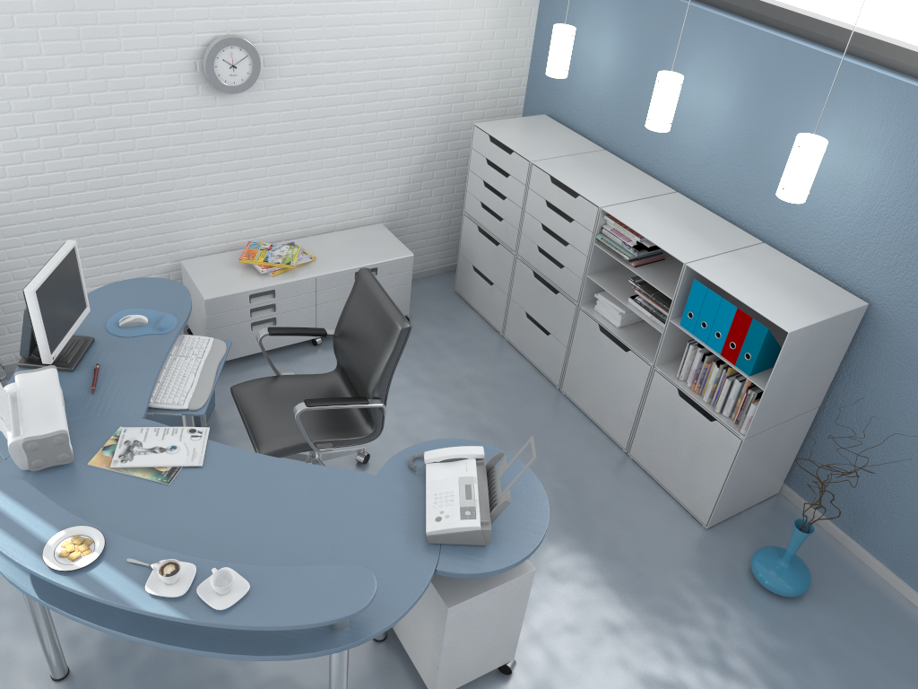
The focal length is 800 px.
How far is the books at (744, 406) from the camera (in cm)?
348.8
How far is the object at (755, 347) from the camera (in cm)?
334.9
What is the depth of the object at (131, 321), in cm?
335.3
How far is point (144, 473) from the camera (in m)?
2.76
